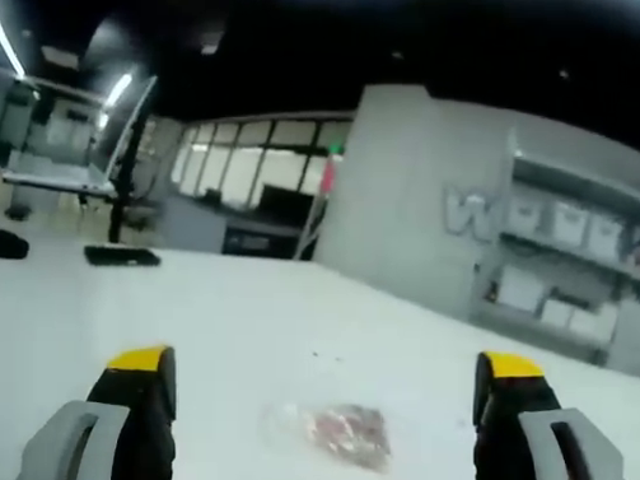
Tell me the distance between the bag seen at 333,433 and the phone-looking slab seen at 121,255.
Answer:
Approx. 0.49 m.
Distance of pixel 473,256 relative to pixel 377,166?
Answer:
Approx. 1.31 m.
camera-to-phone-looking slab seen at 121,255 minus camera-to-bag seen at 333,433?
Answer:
Approx. 0.22 m.
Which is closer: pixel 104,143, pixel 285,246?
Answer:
Pixel 104,143.
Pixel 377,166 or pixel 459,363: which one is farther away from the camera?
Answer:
Pixel 377,166.
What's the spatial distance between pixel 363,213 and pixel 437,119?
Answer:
Approx. 1.28 m.
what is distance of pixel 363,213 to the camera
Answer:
Approx. 2.69 m.
